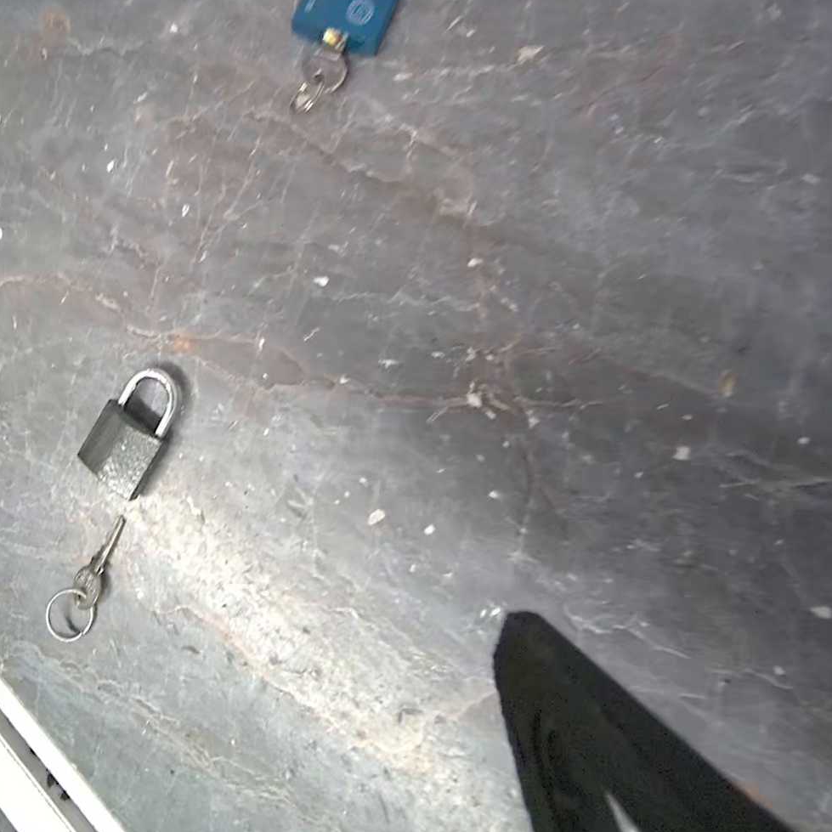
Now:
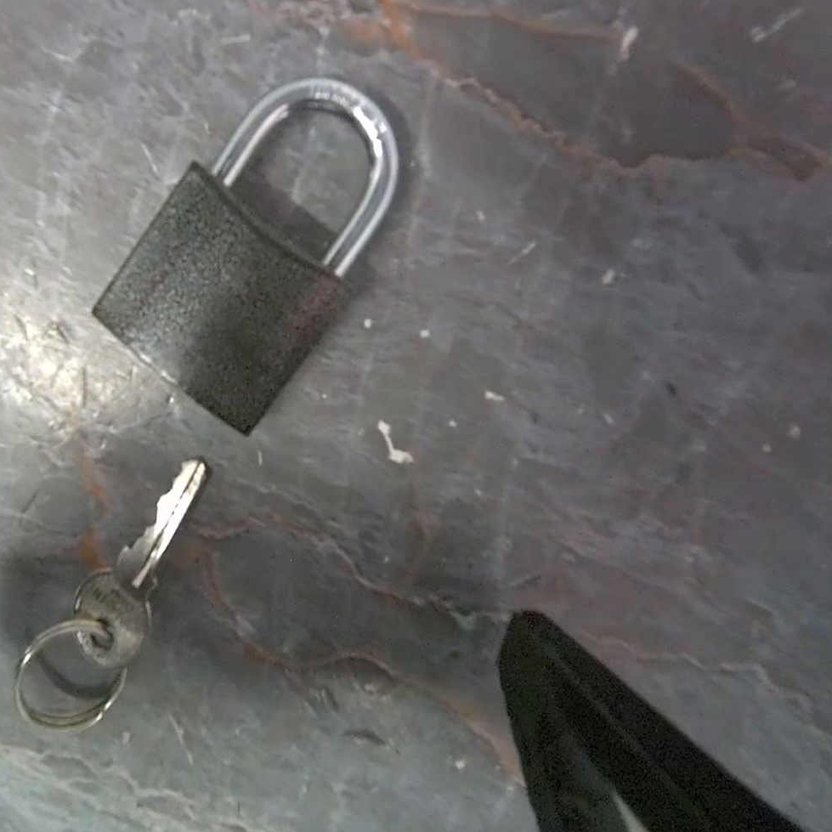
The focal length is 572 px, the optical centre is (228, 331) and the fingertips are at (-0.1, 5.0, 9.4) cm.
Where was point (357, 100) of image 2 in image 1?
[159, 373]
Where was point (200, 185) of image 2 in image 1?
[110, 407]
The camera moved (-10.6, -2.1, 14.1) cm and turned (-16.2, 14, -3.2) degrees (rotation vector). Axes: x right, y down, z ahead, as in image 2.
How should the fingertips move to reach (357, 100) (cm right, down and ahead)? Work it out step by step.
Same point in image 1: (159, 373)
Lens distortion: small
With the camera's turn undone = (159, 373) rotated by (16.2, -14, 3.2) degrees = (8, 198)
Disparity in x = 8 − 357 = -349 px
Pixels from centre = 8 − 228 = -220 px
Depth = (focal length × move right − pixels from centre × move ahead) ÷ disparity = (572 × (-10.6) − (-220) × 14.1) ÷ (-349) = (-6063.2 − (-3102)) ÷ (-349) = -2961.2 ÷ (-349) = 8.5 cm
Right of the camera ≈ 1.9 cm
Down from the camera ≈ -3.2 cm
From the fingertips = (right, down, depth) − fingertips = (1.9, -3.2, 8.5) − (-0.1, 5.0, 9.4) = (2.0, -8.2, -0.9) cm
Between the fingers? no
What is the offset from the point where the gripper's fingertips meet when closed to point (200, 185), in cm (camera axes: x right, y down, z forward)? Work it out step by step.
Same point in image 1: (110, 407)
Lens distortion: small
With the camera's turn undone = (110, 407) rotated by (16.2, -14, 3.2) degrees = (-48, 231)
Disparity in x = -48 − 200 = -248 px
Pixels from centre = -48 − 228 = -276 px
Depth = (focal length × move right − pixels from centre × move ahead) ÷ disparity = (572 × (-10.6) − (-276) × 14.1) ÷ (-248) = (-6063.2 − (-3891.6)) ÷ (-248) = -2171.6 ÷ (-248) = 8.8 cm
Right of the camera = (x − centre x) × depth ÷ focal length = (200 − 228) × 8.8 ÷ 572 = -0.4 cm
Down from the camera = (y − centre y) × depth ÷ focal length = (185 − 331) × 8.8 ÷ 572 = -2.2 cm
From the fingertips = (right, down, depth) − fingertips = (-0.4, -2.2, 8.8) − (-0.1, 5.0, 9.4) = (-0.3, -7.2, -0.6) cm
Between the fingers? no
